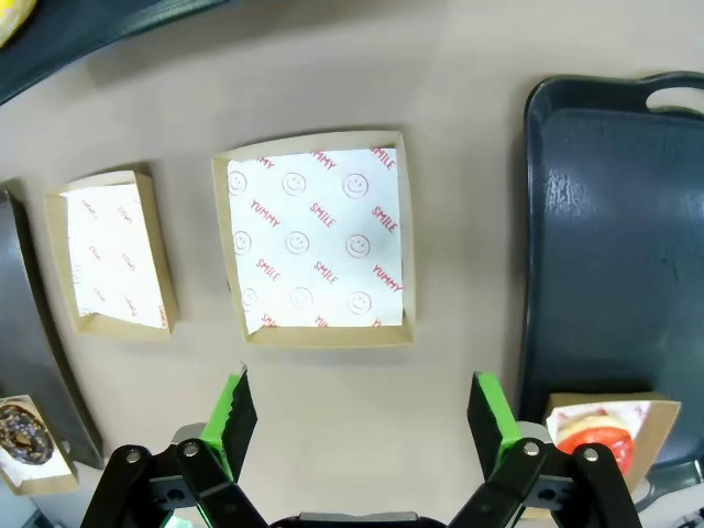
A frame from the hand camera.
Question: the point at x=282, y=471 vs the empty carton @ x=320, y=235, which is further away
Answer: The point at x=282, y=471

